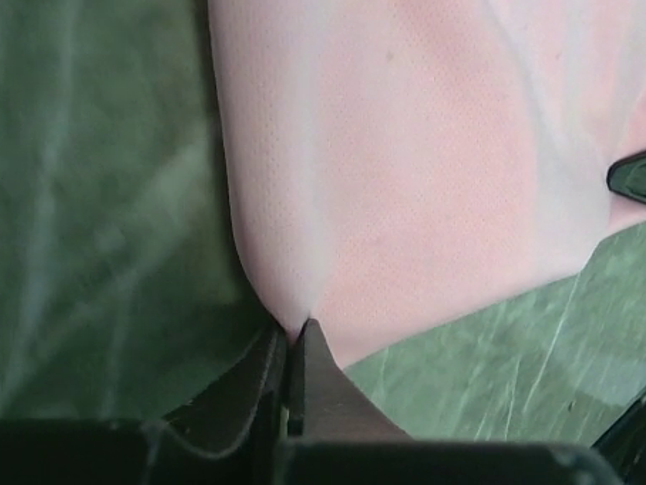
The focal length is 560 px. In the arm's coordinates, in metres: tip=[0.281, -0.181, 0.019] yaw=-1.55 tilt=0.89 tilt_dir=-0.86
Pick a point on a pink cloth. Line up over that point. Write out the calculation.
Pink cloth: pixel (438, 81)
Spot straight below the gripper: (276, 318)
Offset right in the picture ≈ 0.055 m
Offset up in the picture ≈ 0.061 m
Picture right, in the arm's axes = (cos(yaw), sin(yaw)) = (cos(-1.55), sin(-1.55)) = (0.021, -1.000)
Picture up, in the arm's axes = (-sin(yaw), cos(yaw)) = (1.000, 0.021)
Move = offset right * picture right + offset up * picture up = 0.055 * (0.021, -1.000) + 0.061 * (1.000, 0.021) = (0.062, -0.054) m
Target = tip + move = (0.281, -0.181) + (0.062, -0.054) = (0.343, -0.235) m
Distance to move = sqrt(0.062^2 + (-0.054)^2) = 0.082 m
Lined up before moving (within 0.02 m)? 0.082 >= 0.02, so no
